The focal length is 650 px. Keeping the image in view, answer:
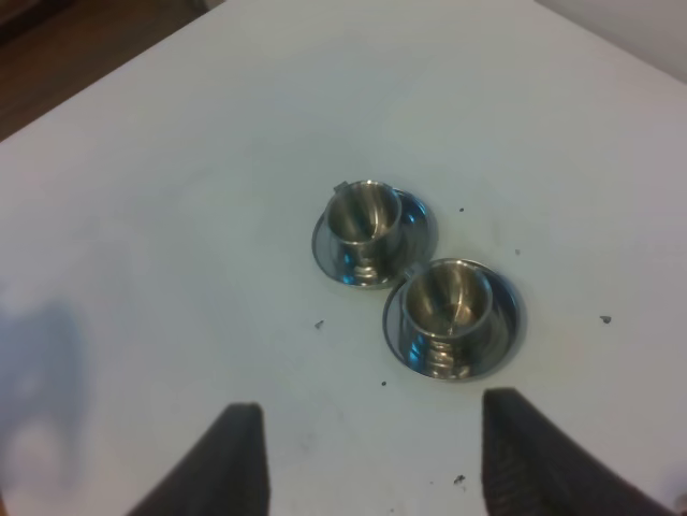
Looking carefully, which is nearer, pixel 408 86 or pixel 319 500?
pixel 319 500

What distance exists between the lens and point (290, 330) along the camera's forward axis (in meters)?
0.507

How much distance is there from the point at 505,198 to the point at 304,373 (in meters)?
0.212

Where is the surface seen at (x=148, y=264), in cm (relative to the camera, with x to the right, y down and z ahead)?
(-17.4, 0.5, 57.8)

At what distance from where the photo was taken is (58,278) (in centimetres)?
59.3

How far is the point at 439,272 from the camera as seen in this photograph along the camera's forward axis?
0.460 metres

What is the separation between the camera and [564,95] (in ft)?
1.880

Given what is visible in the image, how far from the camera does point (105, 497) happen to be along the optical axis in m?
0.468

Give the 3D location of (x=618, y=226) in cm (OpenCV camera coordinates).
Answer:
(20.2, -2.4, 48.9)

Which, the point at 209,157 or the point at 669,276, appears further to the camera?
the point at 209,157

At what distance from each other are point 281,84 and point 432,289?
31.4 cm

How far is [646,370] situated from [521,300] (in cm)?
9.3

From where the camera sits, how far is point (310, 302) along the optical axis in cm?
51.7

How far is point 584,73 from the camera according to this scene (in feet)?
1.907

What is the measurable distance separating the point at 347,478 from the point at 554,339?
0.557ft

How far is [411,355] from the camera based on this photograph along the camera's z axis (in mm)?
465

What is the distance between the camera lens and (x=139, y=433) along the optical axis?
490 millimetres

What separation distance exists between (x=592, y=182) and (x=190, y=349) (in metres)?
0.342

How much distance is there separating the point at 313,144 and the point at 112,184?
20.5 centimetres

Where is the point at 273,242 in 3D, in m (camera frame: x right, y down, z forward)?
(-0.062, -0.014, 0.559)
